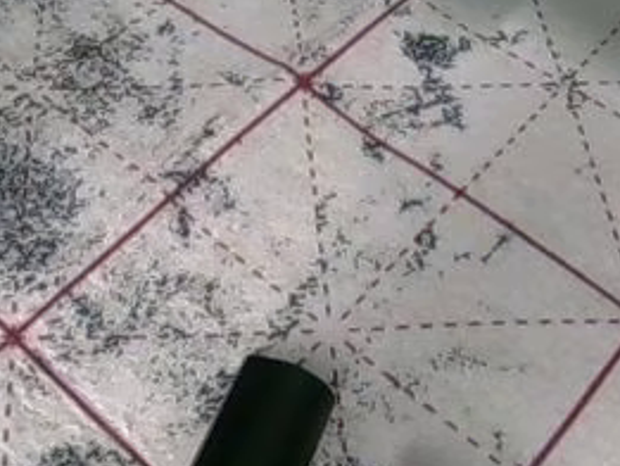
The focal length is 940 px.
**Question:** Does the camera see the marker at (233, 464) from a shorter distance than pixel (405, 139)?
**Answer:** Yes

